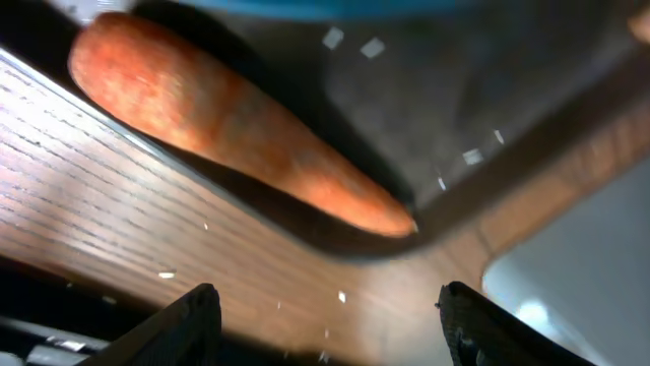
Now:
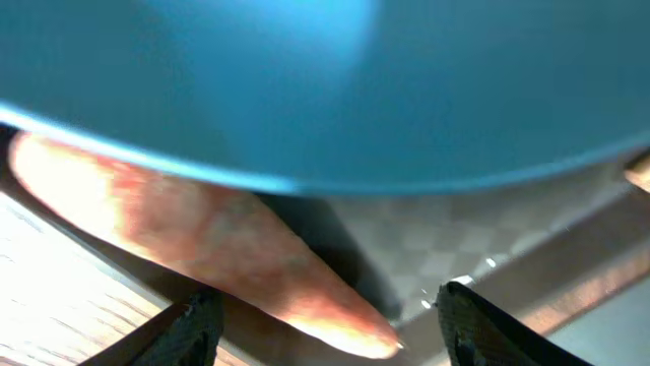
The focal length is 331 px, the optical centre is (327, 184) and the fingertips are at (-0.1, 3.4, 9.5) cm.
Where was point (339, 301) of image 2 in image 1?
[350, 187]
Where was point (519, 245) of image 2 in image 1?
[525, 118]
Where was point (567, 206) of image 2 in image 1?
[569, 72]
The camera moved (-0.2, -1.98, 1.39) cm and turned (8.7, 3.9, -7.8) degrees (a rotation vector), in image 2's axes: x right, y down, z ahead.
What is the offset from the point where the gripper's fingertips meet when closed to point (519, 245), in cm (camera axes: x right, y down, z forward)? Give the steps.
Match in image 1: (525, 118)
Lens distortion: small
Without the rotation = (525, 118) rotated by (-8.7, -3.9, 7.8) degrees = (497, 195)
Shift in y = 195 - 245 = -50 px
Pixels from centre = 195 - 184 = 11 px
Depth = (focal length × move down - pixels from centre × move ahead) / shift = (331 × (-1.98) - 11 × 1.39) / (-50) = (-655.38 - 15.29) / (-50) = -670.67 / (-50) = 13.4 cm
Right of the camera = (x - centre x) × depth / focal length = (519 - 327) × 13.4 / 331 = 7.8 cm
Down from the camera = (y - centre y) × depth / focal length = (245 - 184) × 13.4 / 331 = 2.5 cm
From the fingertips = (right, down, depth) - fingertips = (7.8, 2.5, 13.4) - (-0.1, 3.4, 9.5) = (7.9, -0.9, 3.9) cm
Would closing now pinch that exact spot? no
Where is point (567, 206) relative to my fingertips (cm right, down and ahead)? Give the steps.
Match in image 1: (569, 72)
Lens distortion: small
Without the rotation = (569, 72) rotated by (-8.7, -3.9, 7.8) degrees = (538, 159)
Shift in y = 159 - 206 = -47 px
Pixels from centre = 159 - 184 = -25 px
Depth = (focal length × move down - pixels from centre × move ahead) / shift = (331 × (-1.98) - (-25) × 1.39) / (-47) = (-655.38 - (-34.75)) / (-47) = -620.63 / (-47) = 13.2 cm
Right of the camera = (x - centre x) × depth / focal length = (567 - 327) × 13.2 / 331 = 9.6 cm
Down from the camera = (y - centre y) × depth / focal length = (206 - 184) × 13.2 / 331 = 0.9 cm
From the fingertips = (right, down, depth) - fingertips = (9.6, 0.9, 13.2) - (-0.1, 3.4, 9.5) = (9.7, -2.5, 3.7) cm
Would closing now pinch that exact spot? no
